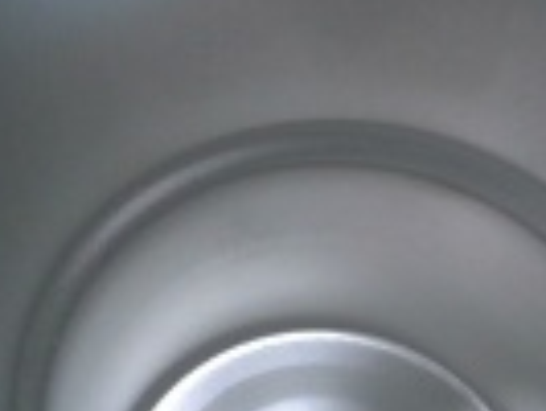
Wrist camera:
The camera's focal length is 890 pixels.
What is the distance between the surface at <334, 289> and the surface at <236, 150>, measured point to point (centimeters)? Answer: About 2.4 centimeters apart.
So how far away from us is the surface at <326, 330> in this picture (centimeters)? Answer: It's 11.4 centimeters away.
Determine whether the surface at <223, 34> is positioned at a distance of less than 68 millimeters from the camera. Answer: no
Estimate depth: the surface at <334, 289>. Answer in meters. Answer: The depth is 0.111 meters.
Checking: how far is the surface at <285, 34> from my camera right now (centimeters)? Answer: I'd estimate 9.0 centimeters.
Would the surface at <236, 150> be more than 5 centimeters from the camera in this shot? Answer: yes
